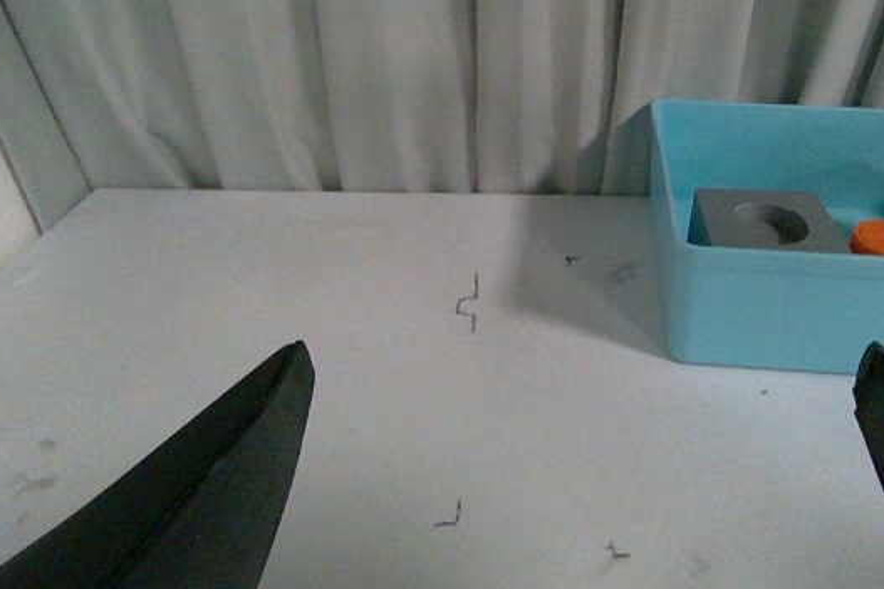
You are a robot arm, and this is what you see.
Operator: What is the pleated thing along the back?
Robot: It is a pale grey curtain hanging behind the table.
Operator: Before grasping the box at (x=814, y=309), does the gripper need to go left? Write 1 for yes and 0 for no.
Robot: 0
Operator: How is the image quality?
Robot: The image is a bit grainy and soft, but the main objects are clear.
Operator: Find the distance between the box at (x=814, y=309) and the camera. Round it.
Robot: about 16 in
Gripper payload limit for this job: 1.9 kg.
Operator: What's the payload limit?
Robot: 1.9 kg
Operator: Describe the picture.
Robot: Two dark gripper fingers reach over a white table with small pen marks, where an open light blue bin holds a grey block with a round recess and an orange item, in front of a pale curtain.
